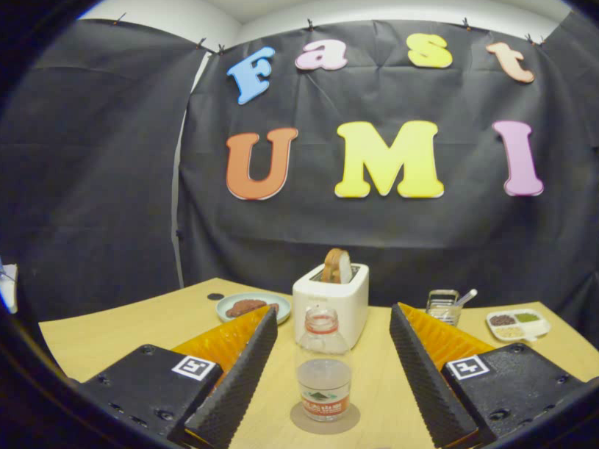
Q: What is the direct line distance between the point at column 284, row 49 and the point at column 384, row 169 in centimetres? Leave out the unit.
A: 95
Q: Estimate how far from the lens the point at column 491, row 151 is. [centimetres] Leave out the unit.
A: 53
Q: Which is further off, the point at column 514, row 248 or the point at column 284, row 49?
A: point at column 284, row 49
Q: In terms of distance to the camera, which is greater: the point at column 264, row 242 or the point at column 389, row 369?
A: point at column 264, row 242
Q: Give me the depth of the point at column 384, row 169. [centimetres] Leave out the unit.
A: 69
